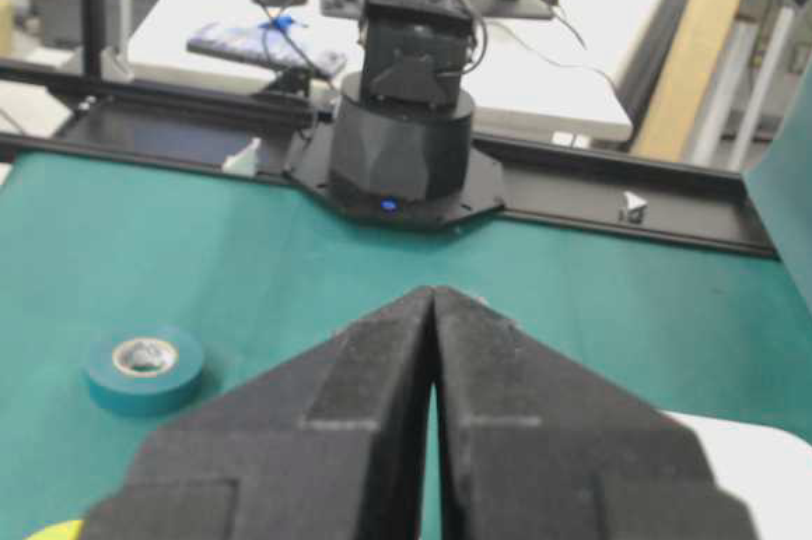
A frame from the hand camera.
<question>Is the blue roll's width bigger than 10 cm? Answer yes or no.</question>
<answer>no</answer>
